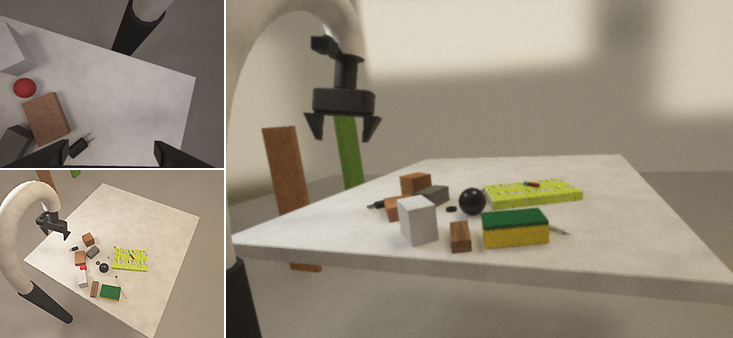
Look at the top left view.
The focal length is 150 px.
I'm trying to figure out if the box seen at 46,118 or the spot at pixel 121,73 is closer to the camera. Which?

box seen at 46,118

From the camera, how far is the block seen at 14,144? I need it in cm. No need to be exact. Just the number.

27

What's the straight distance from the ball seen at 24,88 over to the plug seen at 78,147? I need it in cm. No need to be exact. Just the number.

15

